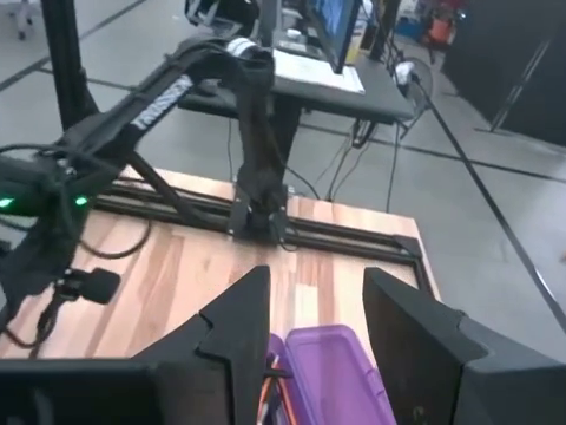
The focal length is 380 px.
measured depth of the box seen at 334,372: 0.63 m.
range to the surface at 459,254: 2.39 m.
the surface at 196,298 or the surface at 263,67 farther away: The surface at 196,298.
